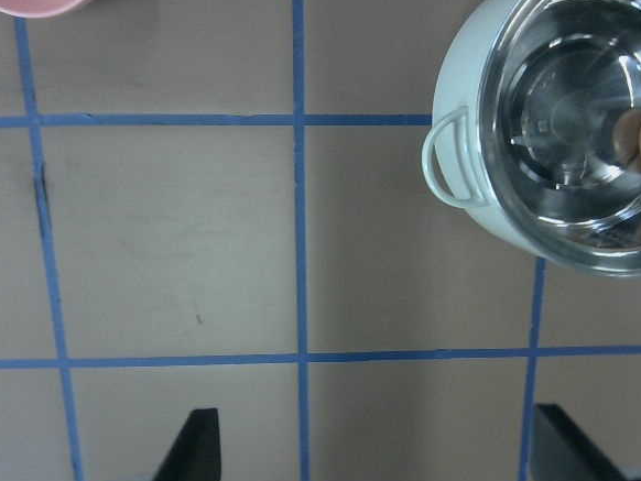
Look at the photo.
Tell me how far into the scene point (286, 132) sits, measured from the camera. It's 18.5 in away.
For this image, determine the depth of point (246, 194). Close to 19.0 in.
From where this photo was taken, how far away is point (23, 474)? 21.5 in.
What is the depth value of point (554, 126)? It's about 17.2 in away.
